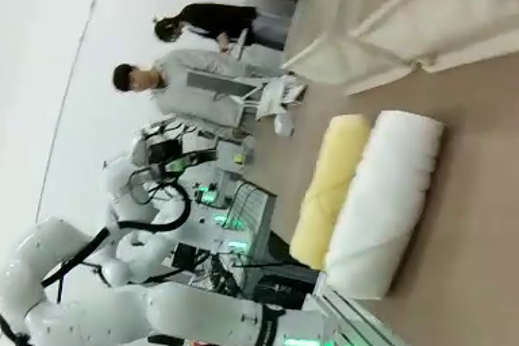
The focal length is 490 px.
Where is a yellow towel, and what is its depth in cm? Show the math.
Pixel: (346, 135)
Opposite edges: (303, 261), (354, 114)
Size in pixels = sqrt((354 - 303)^2 + (261 - 114)^2) = 156 px
Real size ≈ 22.3 cm
Distance = focal length * real size / size in pixels = 490 * 22.3 / 156 = 70.0 cm
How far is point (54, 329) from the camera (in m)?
0.89
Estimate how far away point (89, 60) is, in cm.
491.6
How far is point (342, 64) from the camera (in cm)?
68.3
